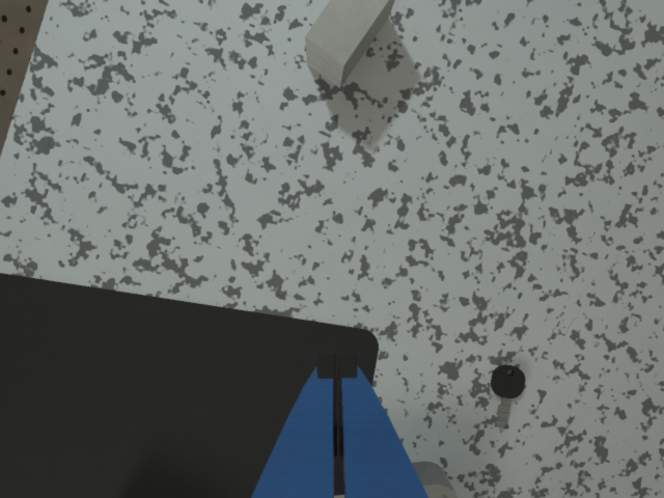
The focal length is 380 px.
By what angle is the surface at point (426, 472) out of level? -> 90 degrees
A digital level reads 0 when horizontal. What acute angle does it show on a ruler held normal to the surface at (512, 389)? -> 90 degrees
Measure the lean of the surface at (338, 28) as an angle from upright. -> 90 degrees
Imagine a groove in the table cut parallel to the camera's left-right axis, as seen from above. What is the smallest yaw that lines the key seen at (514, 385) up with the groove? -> 82 degrees
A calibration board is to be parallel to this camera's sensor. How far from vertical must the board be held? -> 85 degrees
